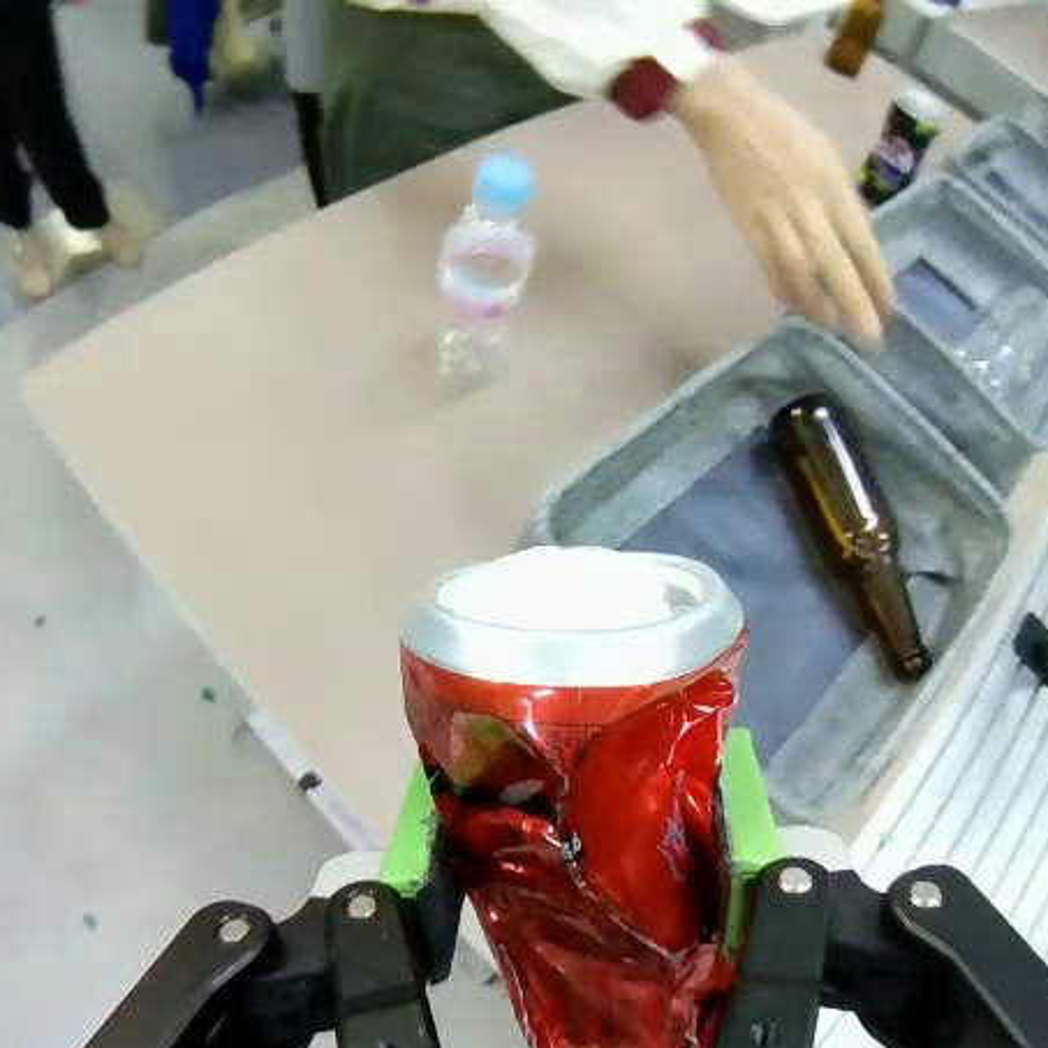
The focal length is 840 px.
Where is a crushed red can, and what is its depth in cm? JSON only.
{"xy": [570, 672], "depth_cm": 10.5}
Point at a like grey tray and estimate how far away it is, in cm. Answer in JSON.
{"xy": [822, 704], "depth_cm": 47.5}
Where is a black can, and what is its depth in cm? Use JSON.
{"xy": [914, 116], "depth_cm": 63.6}
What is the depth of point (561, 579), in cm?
12.9
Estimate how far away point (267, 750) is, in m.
1.36
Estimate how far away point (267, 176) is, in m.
2.01
